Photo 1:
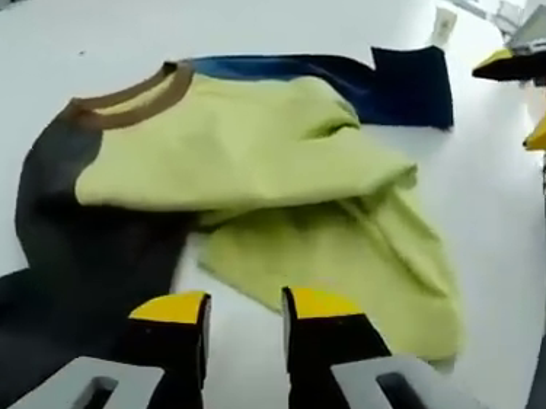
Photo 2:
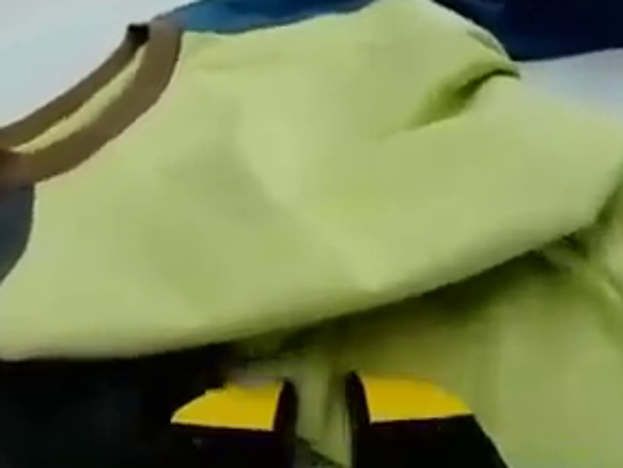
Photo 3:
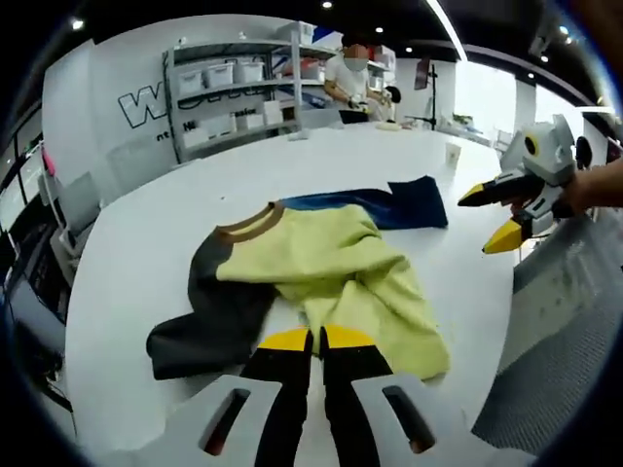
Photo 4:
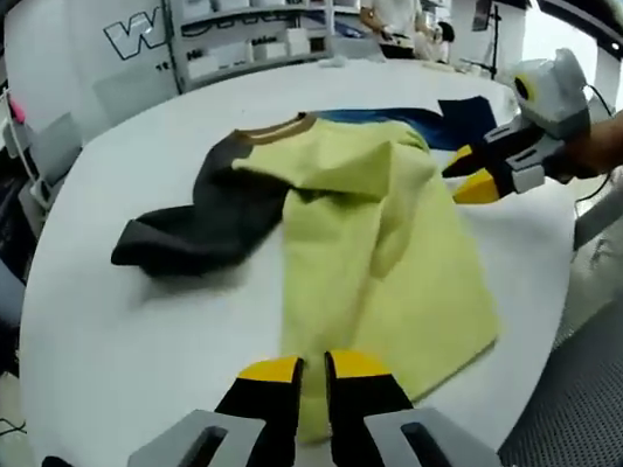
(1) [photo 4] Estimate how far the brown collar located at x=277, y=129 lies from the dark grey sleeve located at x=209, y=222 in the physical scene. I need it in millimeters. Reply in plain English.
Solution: The distance separating the dark grey sleeve located at x=209, y=222 and the brown collar located at x=277, y=129 is roughly 213 millimeters.
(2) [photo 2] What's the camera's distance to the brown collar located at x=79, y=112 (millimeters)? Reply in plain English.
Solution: The brown collar located at x=79, y=112 lies at roughly 207 millimeters from the camera.
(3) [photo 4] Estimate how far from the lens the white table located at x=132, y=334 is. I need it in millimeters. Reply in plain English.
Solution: The z-distance from the camera to the white table located at x=132, y=334 is 142 millimeters.
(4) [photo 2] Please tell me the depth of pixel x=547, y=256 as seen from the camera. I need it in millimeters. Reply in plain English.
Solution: Along the camera's viewing axis, pixel x=547, y=256 is 134 millimeters out.
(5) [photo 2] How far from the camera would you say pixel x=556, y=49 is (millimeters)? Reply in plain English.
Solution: The picture puts pixel x=556, y=49 at a depth of 228 millimeters.
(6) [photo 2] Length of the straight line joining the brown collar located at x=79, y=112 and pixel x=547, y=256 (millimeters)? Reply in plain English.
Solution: The direct distance between the brown collar located at x=79, y=112 and pixel x=547, y=256 works out to 215 millimeters.
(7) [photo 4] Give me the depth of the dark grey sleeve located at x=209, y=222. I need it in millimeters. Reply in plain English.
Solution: The distance between the lens and the dark grey sleeve located at x=209, y=222 is 198 millimeters.
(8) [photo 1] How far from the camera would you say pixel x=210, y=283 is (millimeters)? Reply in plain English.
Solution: Pixel x=210, y=283 is at a depth of 170 millimeters.
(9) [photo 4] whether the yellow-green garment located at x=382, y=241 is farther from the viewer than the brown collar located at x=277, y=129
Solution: no
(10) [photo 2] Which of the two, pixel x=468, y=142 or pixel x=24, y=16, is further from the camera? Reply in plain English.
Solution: Between pixel x=468, y=142 and pixel x=24, y=16, the more distant from the lens is pixel x=24, y=16.
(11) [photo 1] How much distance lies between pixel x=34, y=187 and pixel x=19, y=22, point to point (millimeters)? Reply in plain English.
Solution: Between pixel x=34, y=187 and pixel x=19, y=22, the distance is 592 millimeters.
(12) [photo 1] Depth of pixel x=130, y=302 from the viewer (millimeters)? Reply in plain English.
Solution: The range from the camera to pixel x=130, y=302 is 143 millimeters.
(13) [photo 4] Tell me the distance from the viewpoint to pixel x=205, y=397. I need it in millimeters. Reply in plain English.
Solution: Pixel x=205, y=397 is at a depth of 115 millimeters.
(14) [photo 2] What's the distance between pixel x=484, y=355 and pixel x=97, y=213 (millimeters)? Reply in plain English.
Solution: distance from pixel x=484, y=355 to pixel x=97, y=213 is roughly 146 millimeters
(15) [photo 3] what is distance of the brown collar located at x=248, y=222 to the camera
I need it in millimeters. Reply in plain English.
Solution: The distance between the camera and the brown collar located at x=248, y=222 comes out to 356 millimeters.
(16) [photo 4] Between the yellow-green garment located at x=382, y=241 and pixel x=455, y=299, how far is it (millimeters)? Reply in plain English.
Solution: The actual distance between pixel x=455, y=299 and the yellow-green garment located at x=382, y=241 is close to 68 millimeters.
